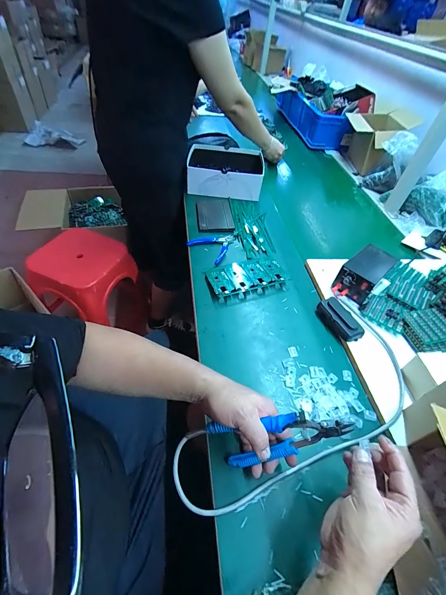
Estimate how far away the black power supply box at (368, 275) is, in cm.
67.4
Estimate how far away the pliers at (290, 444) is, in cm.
39.3
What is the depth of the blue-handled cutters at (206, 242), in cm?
77.2
